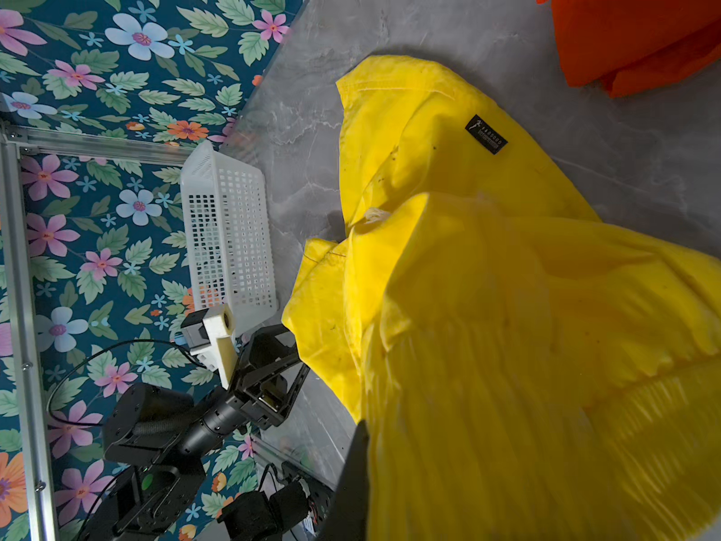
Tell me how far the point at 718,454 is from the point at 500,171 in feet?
0.631

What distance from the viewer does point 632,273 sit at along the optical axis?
163mm

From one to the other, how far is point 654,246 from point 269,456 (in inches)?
33.49

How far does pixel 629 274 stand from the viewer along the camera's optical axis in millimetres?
164

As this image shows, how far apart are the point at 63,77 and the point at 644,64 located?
822mm

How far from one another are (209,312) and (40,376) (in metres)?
0.562

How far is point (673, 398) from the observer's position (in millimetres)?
138

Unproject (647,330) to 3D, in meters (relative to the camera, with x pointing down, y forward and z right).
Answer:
(0.031, 0.154, 0.156)

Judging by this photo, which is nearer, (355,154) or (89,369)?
(355,154)

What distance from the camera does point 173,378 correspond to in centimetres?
79.6

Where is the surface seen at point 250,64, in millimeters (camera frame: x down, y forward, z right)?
(-376, 591, -210)

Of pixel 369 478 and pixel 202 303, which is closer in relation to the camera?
pixel 369 478

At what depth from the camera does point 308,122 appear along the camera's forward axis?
1.564 ft

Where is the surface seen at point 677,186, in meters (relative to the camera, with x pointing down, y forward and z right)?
(-0.048, 0.169, 0.194)

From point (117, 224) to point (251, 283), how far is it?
444 mm

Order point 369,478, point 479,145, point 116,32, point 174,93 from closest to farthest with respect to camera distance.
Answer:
point 369,478
point 479,145
point 116,32
point 174,93

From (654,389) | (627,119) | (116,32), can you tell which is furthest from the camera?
(116,32)

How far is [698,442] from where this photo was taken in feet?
0.433

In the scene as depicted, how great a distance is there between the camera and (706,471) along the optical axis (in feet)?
0.426

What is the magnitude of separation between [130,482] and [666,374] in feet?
1.713

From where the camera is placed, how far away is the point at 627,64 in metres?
0.169

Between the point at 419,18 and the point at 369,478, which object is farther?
the point at 419,18

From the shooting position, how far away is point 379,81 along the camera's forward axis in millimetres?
324
